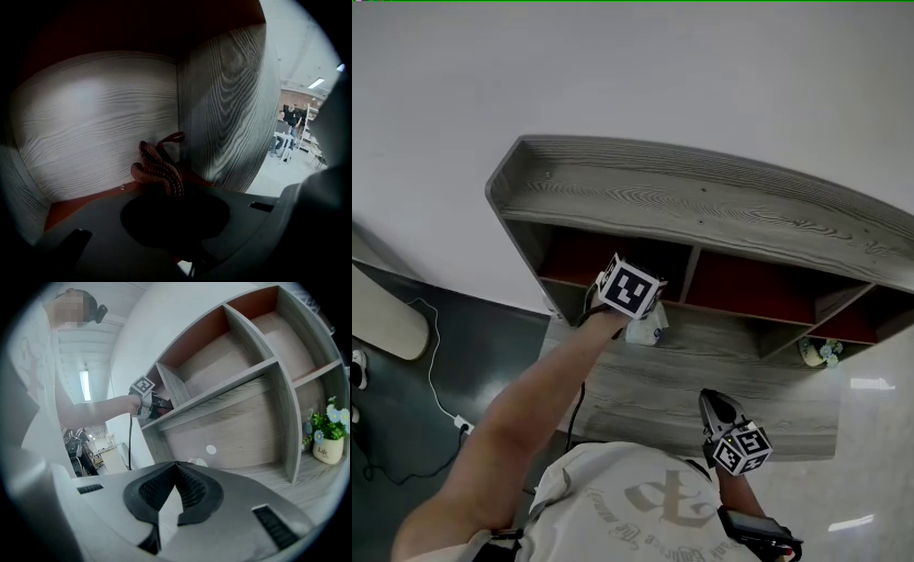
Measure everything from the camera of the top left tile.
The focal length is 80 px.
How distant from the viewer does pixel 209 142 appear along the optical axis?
107 mm

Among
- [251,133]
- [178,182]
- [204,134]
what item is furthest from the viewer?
[204,134]

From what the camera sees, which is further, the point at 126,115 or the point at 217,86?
the point at 126,115

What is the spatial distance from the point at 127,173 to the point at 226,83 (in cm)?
18.2

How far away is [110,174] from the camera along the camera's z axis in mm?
106

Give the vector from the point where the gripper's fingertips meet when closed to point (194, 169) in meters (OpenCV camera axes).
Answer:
(0.029, 0.002, 0.036)

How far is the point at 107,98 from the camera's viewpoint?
0.08 m

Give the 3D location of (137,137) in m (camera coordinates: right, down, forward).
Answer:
(-0.056, -0.004, 0.117)

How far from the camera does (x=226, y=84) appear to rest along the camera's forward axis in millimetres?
68

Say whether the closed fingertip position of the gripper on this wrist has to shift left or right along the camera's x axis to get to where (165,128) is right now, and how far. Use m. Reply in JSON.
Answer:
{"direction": "left", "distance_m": 0.024}

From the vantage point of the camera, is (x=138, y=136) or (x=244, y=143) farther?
(x=138, y=136)

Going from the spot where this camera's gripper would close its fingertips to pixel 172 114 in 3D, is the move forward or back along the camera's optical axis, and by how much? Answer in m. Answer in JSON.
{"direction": "forward", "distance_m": 0.029}

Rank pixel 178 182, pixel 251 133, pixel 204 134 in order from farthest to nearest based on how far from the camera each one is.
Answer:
pixel 204 134 → pixel 178 182 → pixel 251 133

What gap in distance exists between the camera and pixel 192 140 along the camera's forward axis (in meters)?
0.13

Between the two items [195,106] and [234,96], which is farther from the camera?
[195,106]

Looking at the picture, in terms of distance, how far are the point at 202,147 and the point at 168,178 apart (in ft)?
0.22

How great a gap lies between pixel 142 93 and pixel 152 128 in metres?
0.05

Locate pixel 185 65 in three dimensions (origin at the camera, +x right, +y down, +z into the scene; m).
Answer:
(0.016, -0.114, 0.102)

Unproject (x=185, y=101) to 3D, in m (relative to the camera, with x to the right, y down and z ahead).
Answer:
(0.017, -0.060, 0.123)

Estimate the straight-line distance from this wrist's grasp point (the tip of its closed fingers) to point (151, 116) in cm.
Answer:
9.9

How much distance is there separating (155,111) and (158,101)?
1.7 cm

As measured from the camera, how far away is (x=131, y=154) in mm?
118

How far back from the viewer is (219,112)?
0.09 meters

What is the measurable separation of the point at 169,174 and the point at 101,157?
0.10 meters

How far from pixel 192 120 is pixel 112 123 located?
11.4 centimetres

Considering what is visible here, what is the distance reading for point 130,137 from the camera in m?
0.11

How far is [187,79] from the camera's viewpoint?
108 millimetres
